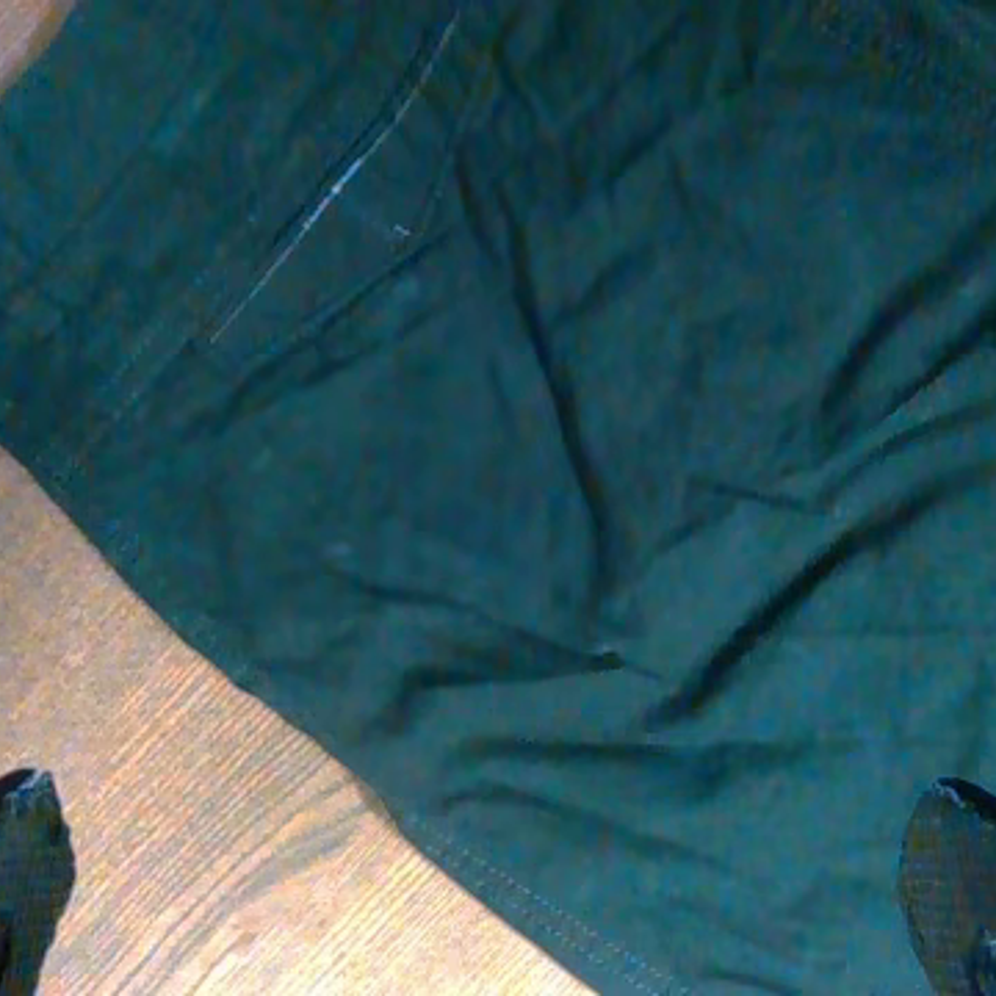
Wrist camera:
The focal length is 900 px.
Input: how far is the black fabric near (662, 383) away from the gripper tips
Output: 219 mm
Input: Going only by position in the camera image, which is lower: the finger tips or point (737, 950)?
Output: point (737, 950)
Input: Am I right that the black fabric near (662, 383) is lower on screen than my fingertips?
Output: no
